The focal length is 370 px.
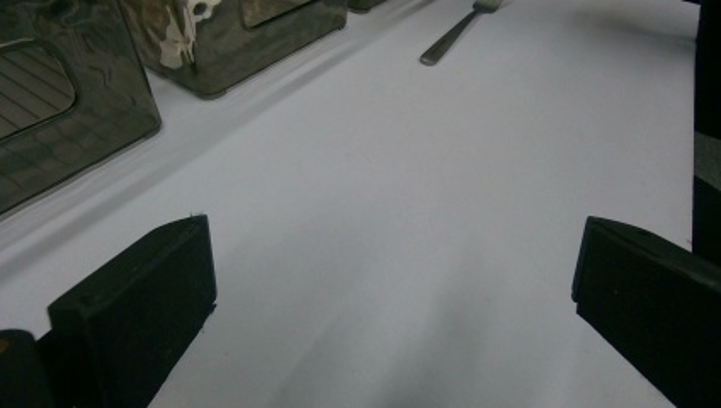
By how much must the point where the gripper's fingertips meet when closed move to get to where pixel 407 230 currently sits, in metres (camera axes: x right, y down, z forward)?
(0.012, 0.005, 0.061)

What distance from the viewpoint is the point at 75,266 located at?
14.6 centimetres

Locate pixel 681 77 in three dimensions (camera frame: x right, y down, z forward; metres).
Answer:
(0.267, -0.106, 0.305)

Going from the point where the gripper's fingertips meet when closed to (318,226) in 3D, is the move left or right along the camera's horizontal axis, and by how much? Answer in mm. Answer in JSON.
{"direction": "left", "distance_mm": 29}

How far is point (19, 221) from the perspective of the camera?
0.512 ft

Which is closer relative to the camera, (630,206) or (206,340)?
(206,340)

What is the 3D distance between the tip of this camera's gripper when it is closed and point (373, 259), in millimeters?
52

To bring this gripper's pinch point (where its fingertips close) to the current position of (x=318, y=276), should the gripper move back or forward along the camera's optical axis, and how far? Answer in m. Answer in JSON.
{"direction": "forward", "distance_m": 0.041}

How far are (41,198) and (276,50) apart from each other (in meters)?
0.16

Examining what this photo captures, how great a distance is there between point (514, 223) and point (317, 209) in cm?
9.9

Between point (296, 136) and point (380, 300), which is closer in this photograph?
point (380, 300)

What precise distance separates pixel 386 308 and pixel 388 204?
55 mm

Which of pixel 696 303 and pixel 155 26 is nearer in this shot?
pixel 696 303

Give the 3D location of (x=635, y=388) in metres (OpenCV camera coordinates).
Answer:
(0.103, 0.069, 0.138)

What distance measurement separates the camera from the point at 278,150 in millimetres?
202

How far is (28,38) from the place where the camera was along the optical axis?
5.31 inches

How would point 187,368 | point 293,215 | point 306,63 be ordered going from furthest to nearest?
1. point 306,63
2. point 293,215
3. point 187,368

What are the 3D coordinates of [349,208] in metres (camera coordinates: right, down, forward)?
(-0.005, 0.002, 0.180)

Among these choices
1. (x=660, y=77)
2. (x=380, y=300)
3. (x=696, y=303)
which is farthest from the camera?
(x=660, y=77)

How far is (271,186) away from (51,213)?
9.5 centimetres

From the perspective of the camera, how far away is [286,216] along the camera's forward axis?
173mm

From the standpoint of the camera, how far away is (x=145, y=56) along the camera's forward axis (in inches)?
9.06

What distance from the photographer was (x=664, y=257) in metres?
0.07

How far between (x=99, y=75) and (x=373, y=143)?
135 mm

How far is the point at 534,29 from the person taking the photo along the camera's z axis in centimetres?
34.3

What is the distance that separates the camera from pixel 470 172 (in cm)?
20.6

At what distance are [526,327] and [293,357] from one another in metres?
0.09
